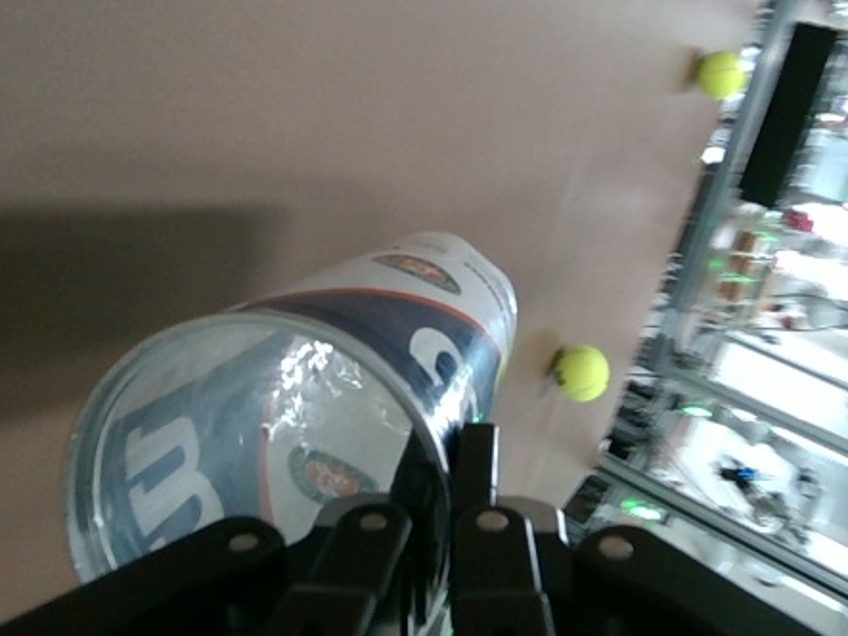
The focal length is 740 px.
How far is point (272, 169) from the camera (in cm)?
32.4
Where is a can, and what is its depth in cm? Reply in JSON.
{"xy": [272, 407], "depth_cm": 20.7}
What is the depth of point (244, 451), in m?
0.196
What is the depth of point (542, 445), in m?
1.031
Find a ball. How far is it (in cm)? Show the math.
Location: (579, 368)
Endpoints: (552, 373), (609, 373)
Size in the image = 609 - 552 = 57 px
True size: about 7.1 cm
Depth = focal length * true size / size in the image = 740 * 7.1 / 57 = 92.2 cm
